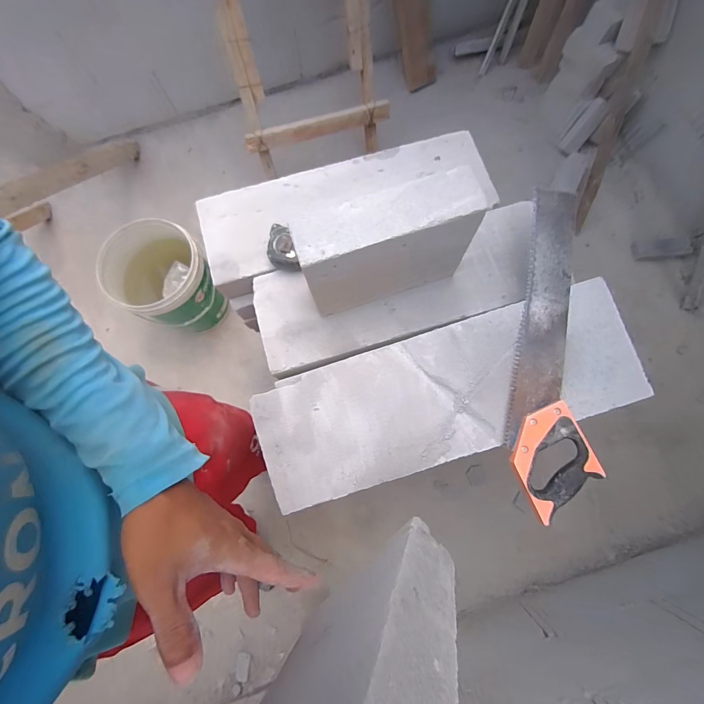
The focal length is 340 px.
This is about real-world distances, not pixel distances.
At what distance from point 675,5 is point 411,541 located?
1685mm

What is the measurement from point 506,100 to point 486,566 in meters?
1.89

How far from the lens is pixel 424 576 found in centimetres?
35.7

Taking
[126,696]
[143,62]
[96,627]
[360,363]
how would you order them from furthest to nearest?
1. [143,62]
2. [126,696]
3. [360,363]
4. [96,627]

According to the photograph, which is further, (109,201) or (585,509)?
(109,201)

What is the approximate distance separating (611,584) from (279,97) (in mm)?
2249

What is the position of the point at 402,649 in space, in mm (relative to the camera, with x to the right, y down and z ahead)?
(36, 213, 245)

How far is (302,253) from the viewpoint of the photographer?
45.6cm

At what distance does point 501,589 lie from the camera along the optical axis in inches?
44.88

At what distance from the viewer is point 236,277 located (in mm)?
671

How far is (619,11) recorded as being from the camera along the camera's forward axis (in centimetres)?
112.2

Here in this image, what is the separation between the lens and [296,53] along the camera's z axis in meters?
1.43

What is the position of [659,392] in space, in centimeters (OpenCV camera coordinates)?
(109.2, 14.2, 121.5)

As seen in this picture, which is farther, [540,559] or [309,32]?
[309,32]

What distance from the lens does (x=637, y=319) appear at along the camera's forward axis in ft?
4.36

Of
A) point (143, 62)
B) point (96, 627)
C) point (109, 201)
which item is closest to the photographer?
point (96, 627)

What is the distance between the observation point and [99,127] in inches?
55.59

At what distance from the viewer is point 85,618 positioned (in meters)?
0.25

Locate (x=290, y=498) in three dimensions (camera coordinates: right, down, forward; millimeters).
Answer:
(-93, 221, 518)

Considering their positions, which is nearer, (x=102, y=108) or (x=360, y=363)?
(x=360, y=363)

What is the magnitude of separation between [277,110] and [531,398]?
1.78m

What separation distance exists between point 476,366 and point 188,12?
154.3 centimetres

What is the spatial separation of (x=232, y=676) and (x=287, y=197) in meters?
1.41
